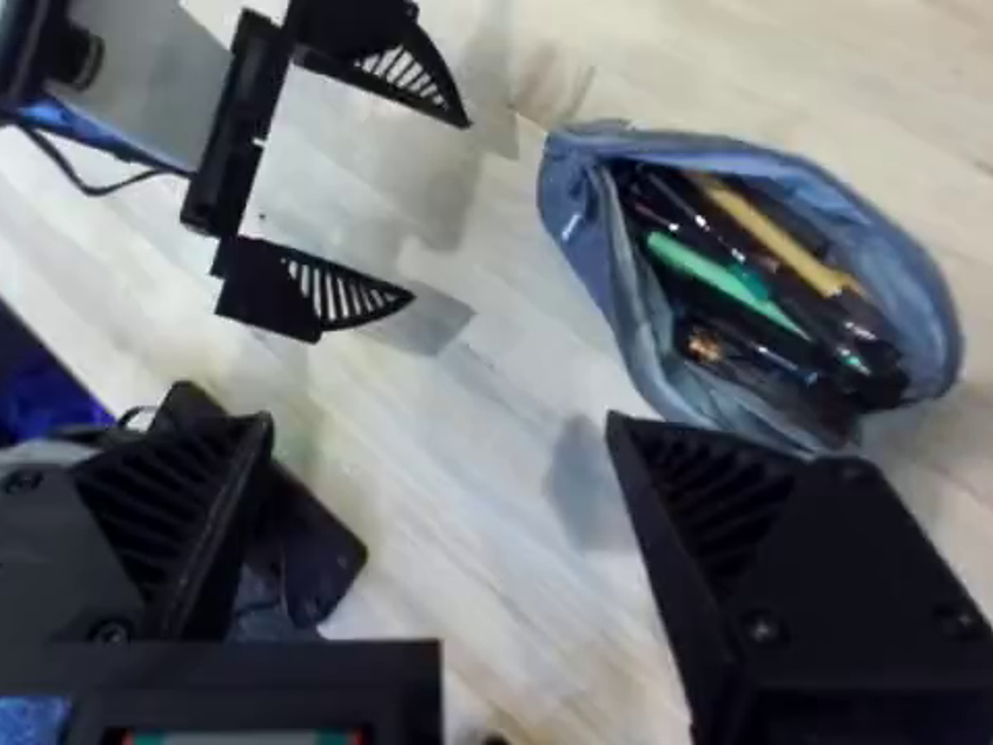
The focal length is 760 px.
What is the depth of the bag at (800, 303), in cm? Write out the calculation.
Physical span ≈ 19.6 cm
Opposite edges: (557, 242), (963, 344)
Apparent span = √((963 - 557)² + (344 - 242)²) = 419 px
Distance from the camera = focal length × physical span / apparent span = 760 × 19.6 / 419 = 35.6 cm
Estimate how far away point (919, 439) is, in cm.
37.8
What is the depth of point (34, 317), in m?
0.655
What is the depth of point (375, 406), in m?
0.510
